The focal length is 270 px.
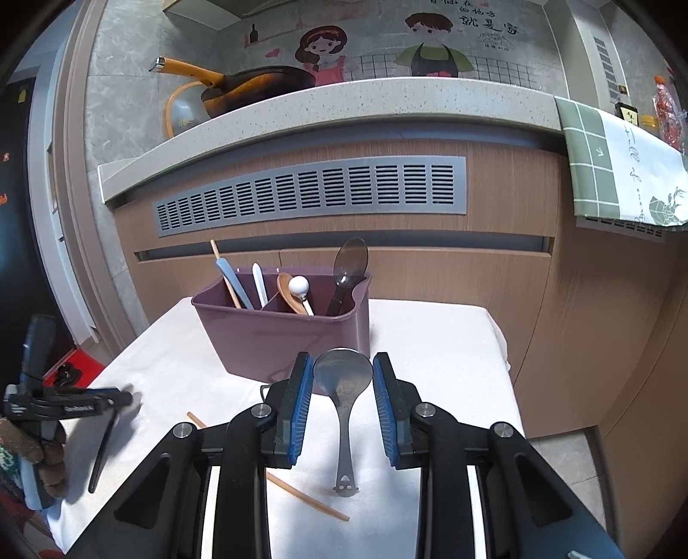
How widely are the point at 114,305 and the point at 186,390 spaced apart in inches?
18.96

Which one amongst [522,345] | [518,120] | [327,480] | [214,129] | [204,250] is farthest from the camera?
[204,250]

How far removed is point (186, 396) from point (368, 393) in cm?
22.0

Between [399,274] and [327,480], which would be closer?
[327,480]

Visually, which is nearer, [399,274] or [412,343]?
[412,343]

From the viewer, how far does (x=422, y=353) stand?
0.305m

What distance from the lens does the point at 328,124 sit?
0.307m

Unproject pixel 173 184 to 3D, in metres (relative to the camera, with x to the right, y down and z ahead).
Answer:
(-0.331, -0.211, 0.412)

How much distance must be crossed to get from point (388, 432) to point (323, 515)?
0.477 ft

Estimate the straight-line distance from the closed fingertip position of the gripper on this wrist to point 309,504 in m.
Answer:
0.136

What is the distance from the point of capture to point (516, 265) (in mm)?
335

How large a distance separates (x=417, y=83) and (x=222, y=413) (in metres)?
0.449

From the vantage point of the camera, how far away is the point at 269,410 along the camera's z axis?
7.9cm

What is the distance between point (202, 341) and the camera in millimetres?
369

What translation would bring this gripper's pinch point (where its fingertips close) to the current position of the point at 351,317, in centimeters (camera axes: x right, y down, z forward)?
(0.6, -1.6, 8.3)

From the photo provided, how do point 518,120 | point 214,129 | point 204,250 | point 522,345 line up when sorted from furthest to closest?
point 204,250 → point 522,345 → point 214,129 → point 518,120

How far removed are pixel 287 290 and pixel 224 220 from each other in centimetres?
24.1

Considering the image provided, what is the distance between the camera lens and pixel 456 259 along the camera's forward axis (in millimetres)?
359

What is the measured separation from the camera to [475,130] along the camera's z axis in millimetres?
274

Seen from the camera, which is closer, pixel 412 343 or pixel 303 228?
pixel 412 343

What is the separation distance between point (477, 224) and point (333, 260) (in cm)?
22.5

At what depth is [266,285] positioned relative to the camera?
1.006 ft

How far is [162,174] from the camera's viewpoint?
40.1 cm

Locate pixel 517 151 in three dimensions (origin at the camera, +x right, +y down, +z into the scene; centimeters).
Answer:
(23.8, -19.2, 26.6)

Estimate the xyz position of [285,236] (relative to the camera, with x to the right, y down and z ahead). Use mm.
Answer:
(-93, -89, 416)

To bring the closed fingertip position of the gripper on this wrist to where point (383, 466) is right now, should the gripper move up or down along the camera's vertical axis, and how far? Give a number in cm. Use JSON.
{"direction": "down", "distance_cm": 10.9}

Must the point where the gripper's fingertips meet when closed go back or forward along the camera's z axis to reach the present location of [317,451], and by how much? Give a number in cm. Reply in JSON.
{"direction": "forward", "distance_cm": 7.5}
